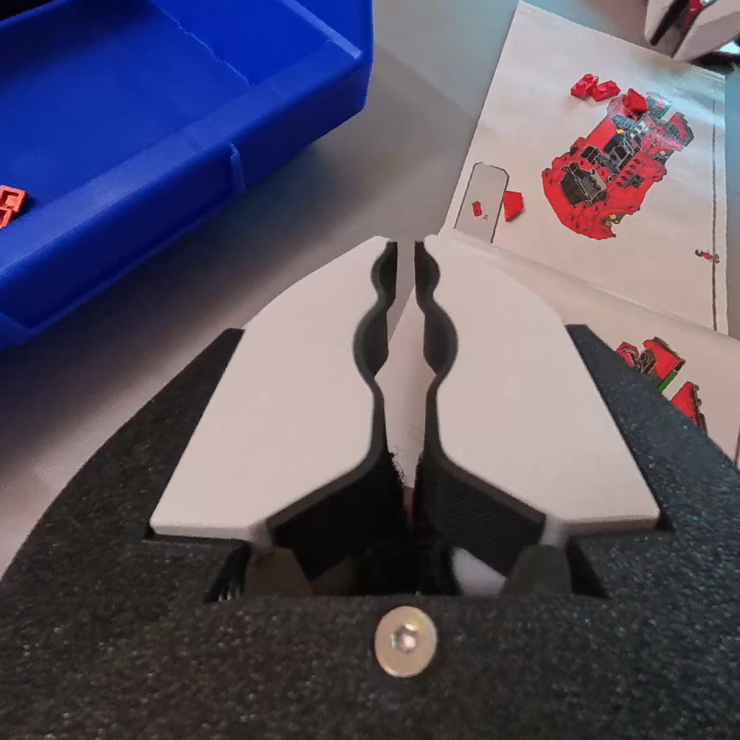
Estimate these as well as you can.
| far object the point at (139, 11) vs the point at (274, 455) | the point at (139, 11) |
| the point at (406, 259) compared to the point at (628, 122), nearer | the point at (406, 259) |
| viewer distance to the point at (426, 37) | 24.7 centimetres |
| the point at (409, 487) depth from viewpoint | 17.3 centimetres |
